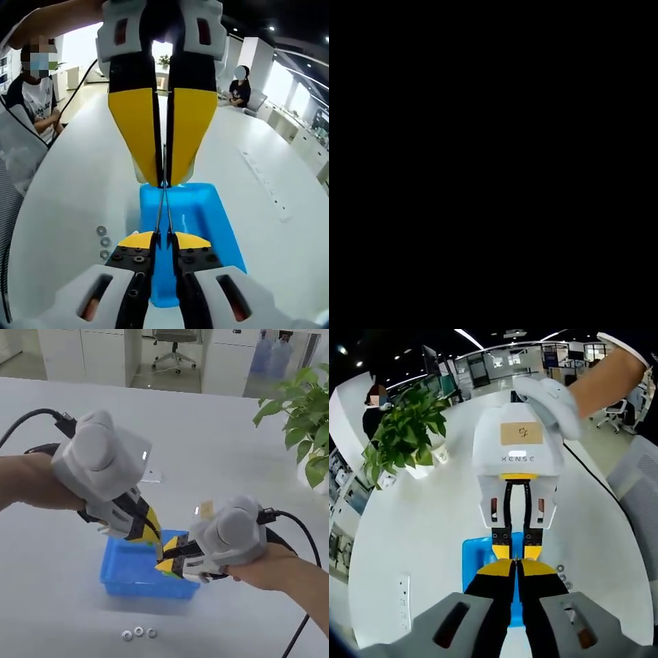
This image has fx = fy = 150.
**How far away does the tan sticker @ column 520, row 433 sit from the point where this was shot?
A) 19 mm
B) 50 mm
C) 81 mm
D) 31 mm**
C

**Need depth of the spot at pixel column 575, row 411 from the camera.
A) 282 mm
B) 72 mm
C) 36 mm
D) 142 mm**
B

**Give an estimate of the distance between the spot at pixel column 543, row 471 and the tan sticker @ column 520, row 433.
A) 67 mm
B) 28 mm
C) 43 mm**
B

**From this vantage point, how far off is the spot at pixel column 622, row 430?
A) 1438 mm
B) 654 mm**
A

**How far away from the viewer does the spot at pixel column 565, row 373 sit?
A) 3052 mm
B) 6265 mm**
A

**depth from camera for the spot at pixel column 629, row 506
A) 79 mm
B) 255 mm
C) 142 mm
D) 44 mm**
B

